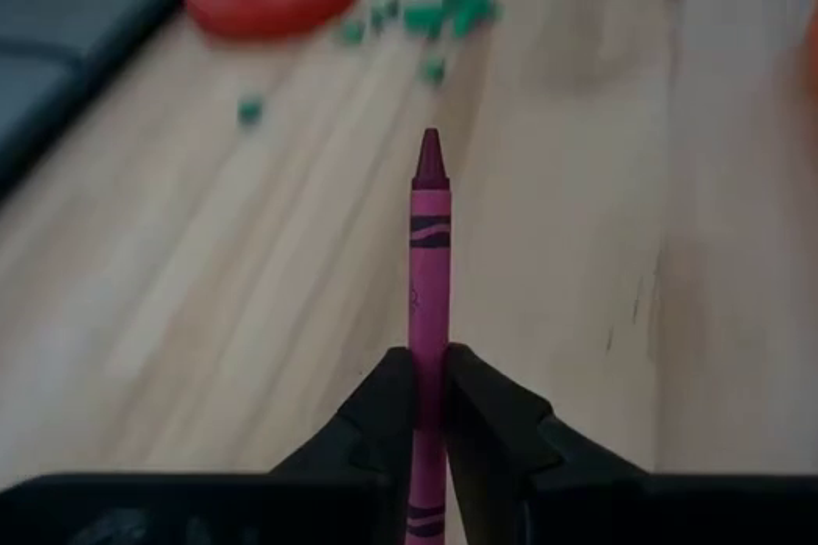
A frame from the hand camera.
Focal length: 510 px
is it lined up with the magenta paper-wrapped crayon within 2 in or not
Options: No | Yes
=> Yes
